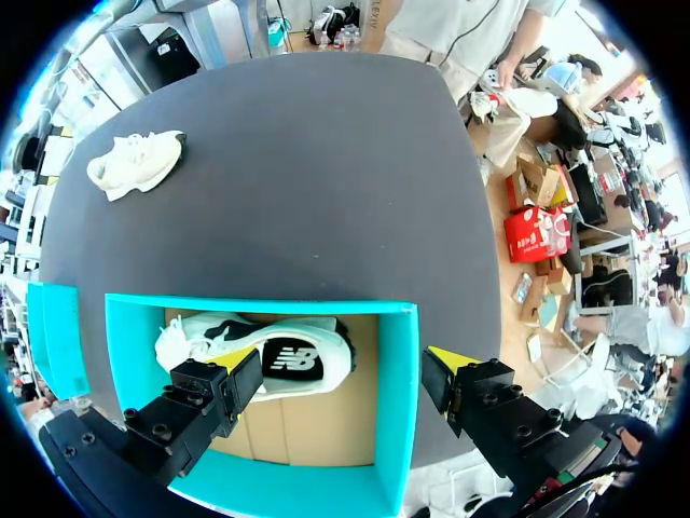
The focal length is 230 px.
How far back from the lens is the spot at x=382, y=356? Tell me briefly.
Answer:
Seen from the camera, the spot at x=382, y=356 lies at a depth of 30.0 cm.
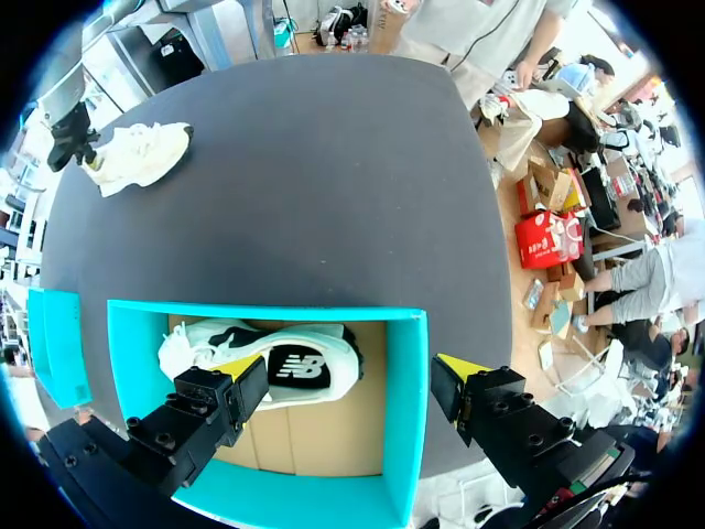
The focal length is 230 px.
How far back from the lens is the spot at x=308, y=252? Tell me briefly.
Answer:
Seen from the camera, the spot at x=308, y=252 lies at a depth of 33.5 cm.
